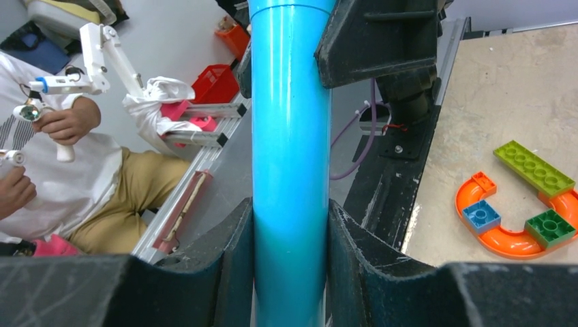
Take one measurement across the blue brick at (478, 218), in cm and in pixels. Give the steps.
Real span ≈ 3.3 cm
Edges: (471, 225), (492, 208)
Apparent span = √((492 − 471)² + (225 − 208)²) = 27 px
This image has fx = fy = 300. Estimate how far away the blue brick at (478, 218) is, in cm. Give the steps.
Distance from the camera = focal length × real span ÷ apparent span = 300 × 3.3 ÷ 27 = 36.7 cm
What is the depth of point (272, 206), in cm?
11.5
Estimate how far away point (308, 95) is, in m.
0.113
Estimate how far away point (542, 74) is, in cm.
48.8
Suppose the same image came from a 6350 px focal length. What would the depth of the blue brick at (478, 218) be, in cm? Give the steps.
Distance from the camera = focal length × real span ÷ apparent span = 6350 × 3.3 ÷ 27 = 776.1 cm
